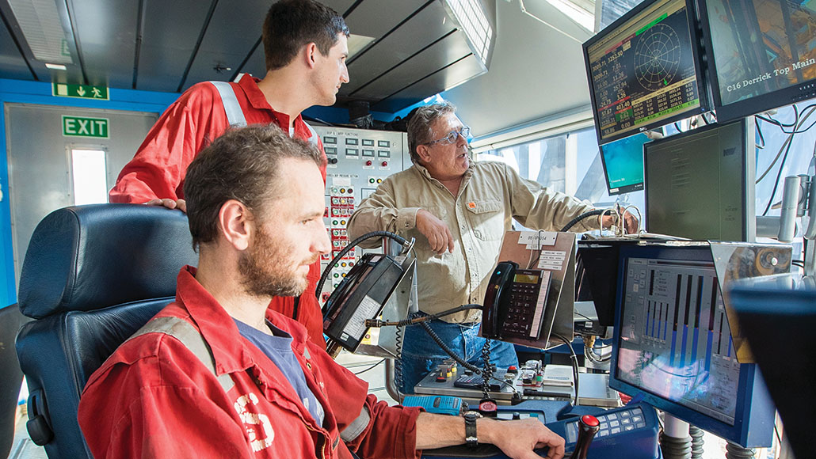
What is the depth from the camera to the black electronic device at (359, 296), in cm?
124.4
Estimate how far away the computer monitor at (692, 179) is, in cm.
118.2
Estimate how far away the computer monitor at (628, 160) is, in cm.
172.8
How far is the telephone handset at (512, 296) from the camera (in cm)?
119.4
